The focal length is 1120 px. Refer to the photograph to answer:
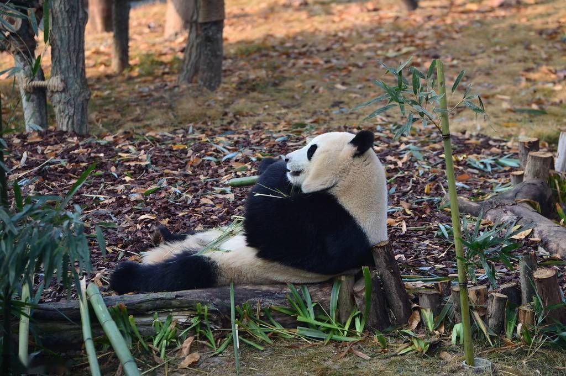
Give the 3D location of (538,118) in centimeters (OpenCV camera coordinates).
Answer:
(307, -83, 1348)

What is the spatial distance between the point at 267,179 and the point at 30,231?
2.42 metres

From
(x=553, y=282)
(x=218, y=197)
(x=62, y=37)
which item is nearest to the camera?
(x=553, y=282)

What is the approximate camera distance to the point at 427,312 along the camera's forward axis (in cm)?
593

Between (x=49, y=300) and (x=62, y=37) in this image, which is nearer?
(x=49, y=300)

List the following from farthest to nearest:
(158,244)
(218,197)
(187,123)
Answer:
(187,123), (218,197), (158,244)

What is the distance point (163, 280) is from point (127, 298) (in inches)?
20.5

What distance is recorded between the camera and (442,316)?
5.91 meters

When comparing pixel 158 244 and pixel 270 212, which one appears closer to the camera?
pixel 270 212

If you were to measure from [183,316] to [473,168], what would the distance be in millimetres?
5216

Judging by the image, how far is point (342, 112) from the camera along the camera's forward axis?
45.8 ft

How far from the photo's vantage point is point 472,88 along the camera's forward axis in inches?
614

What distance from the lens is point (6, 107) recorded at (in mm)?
14586

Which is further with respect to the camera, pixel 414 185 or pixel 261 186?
pixel 414 185

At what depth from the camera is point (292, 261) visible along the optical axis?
587cm

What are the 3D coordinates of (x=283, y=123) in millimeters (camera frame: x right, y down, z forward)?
(9, -731, 12797)

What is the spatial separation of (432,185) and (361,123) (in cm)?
329

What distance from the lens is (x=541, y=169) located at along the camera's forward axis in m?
8.78

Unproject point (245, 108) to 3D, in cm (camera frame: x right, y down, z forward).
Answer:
(-47, -100, 1414)

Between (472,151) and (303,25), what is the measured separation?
9873 millimetres

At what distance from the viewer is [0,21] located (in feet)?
15.3

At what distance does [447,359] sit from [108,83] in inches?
453

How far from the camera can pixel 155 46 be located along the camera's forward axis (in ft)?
62.1
